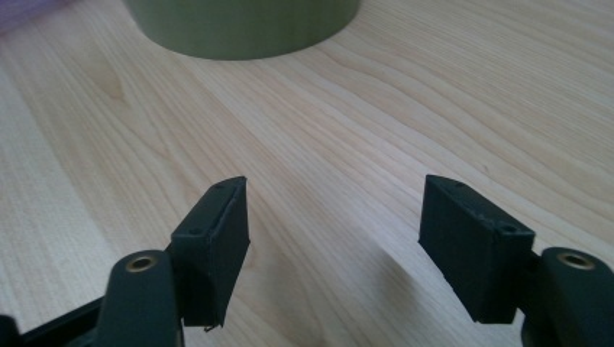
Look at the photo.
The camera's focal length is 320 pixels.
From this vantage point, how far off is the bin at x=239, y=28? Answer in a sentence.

The z-distance from the camera to the bin at x=239, y=28 is 16.6 centimetres.

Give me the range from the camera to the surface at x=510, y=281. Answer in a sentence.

The surface at x=510, y=281 is at a depth of 6.7 centimetres.

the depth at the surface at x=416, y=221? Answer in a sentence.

Looking through the camera, the surface at x=416, y=221 is about 12.7 centimetres away.

